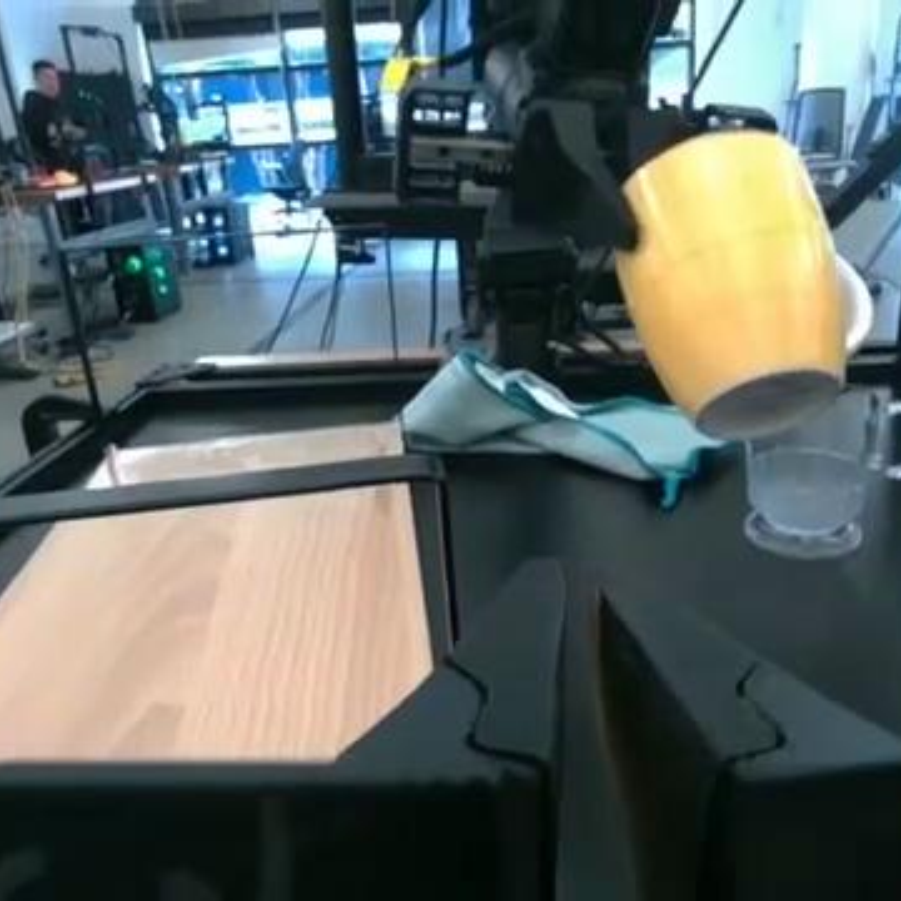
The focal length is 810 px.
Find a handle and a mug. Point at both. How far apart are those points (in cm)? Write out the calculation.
Handle: at (899, 411), depth ≈ 44.4 cm
Mug: at (749, 301), depth ≈ 29.9 cm
Difference in the image plane ≈ 13.1 cm
Depth difference = 44.4 − 29.9 = 14.5 cm
Distance = √(difference in the image plane² + depth difference²) = √(13.1² + 14.5²) = 19.5 cm
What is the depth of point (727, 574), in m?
0.448
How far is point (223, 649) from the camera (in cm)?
34.2
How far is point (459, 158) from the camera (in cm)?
37.3
